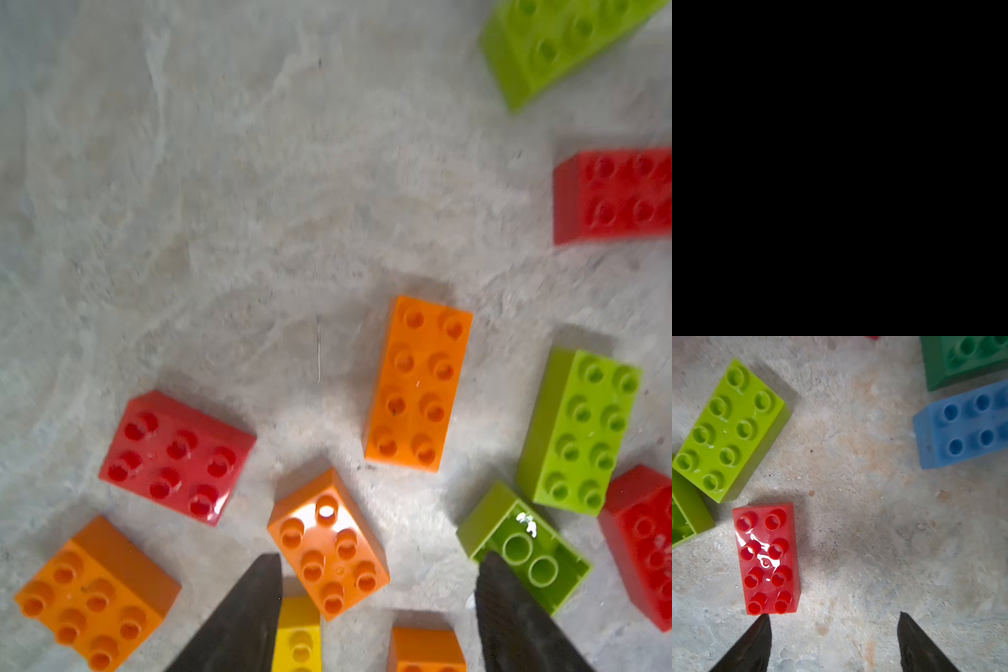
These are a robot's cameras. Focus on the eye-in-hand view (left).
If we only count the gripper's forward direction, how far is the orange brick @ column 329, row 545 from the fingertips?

1.5 inches

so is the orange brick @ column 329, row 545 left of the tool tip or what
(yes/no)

yes

